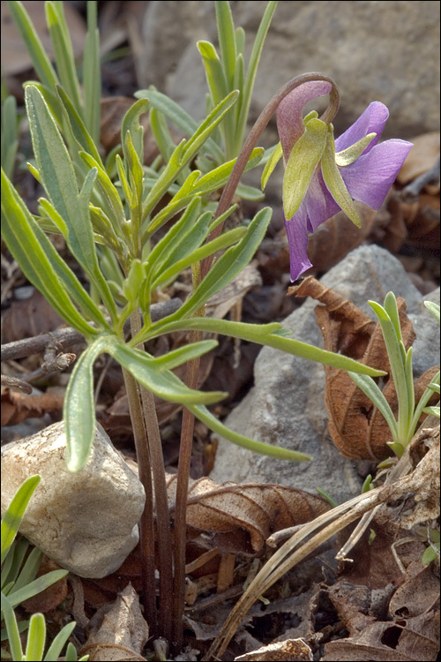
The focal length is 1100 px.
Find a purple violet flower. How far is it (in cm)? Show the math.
Pixel: (330, 168)
Edge pixels: (291, 277), (372, 102)
Apparent span = sqrt((372 - 291)**2 + (277 - 102)**2) = 193 px
Real span ~ 2.2 cm
Distance from the camera = focal length * real span / apparent span = 1100 * 2.2 / 193 = 12.5 cm
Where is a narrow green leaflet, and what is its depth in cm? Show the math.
Pixel: (258, 338)
Edge pixels: (154, 324), (384, 372)
Apparent span = sqrt((384 - 154)**2 + (372 - 324)**2) = 235 px
Real span ~ 2.4 cm
Distance from the camera = focal length * real span / apparent span = 1100 * 2.4 / 235 = 11.2 cm
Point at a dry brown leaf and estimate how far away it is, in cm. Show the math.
Pixel: (340, 387)
Edge pixels: (334, 292), (369, 458)
Apparent span = sqrt((369 - 334)**2 + (458 - 292)**2) = 170 px
Real span ~ 2.3 cm
Distance from the camera = focal length * real span / apparent span = 1100 * 2.3 / 170 = 14.9 cm
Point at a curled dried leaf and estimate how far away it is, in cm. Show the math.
Pixel: (245, 511)
Edge pixels: (171, 507), (326, 509)
Apparent span = sqrt((326 - 171)**2 + (509 - 507)**2) = 155 px
Real span ~ 2.0 cm
Distance from the camera = focal length * real span / apparent span = 1100 * 2.0 / 155 = 14.2 cm
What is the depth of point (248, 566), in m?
0.143
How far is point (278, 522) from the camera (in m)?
0.142
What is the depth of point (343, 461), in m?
0.155
